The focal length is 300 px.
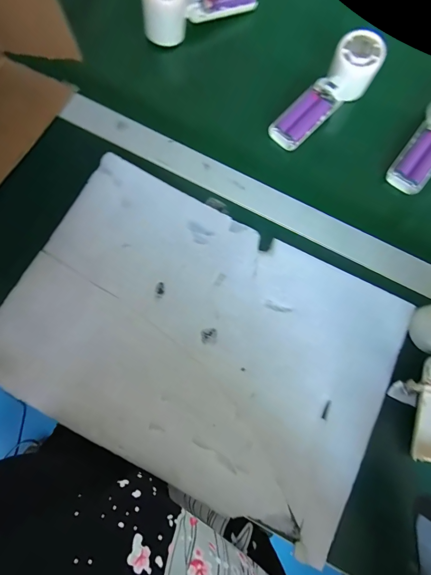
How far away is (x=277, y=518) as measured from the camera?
28.7 centimetres

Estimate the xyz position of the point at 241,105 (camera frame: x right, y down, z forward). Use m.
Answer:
(0.049, -0.340, 0.553)

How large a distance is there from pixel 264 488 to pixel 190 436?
0.088 meters

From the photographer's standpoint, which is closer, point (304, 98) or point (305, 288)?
point (305, 288)

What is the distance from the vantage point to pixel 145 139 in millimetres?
384

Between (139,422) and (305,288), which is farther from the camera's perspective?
(305,288)

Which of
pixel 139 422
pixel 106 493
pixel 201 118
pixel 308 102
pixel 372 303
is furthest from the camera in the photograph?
pixel 201 118

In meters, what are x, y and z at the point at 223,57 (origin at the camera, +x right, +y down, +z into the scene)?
(0.013, -0.378, 0.487)

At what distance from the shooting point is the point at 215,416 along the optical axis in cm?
30.2

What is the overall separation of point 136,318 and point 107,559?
197 millimetres

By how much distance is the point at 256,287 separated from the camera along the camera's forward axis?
0.337 m

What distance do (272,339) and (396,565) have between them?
24.2 centimetres

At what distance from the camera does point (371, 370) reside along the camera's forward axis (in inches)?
12.44

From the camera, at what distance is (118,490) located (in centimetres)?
24.8

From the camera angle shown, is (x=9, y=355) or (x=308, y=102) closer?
(x=9, y=355)

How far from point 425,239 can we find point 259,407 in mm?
743

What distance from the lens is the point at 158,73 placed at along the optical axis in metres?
0.455

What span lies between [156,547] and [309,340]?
224mm

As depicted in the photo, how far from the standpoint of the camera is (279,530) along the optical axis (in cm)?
28.6

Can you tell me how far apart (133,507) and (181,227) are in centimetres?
27.1

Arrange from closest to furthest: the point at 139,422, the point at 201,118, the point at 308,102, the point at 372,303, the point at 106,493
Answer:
the point at 106,493
the point at 139,422
the point at 372,303
the point at 308,102
the point at 201,118

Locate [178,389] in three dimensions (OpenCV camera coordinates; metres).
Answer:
(-0.039, 0.107, 0.309)

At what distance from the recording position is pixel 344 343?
32.2 cm
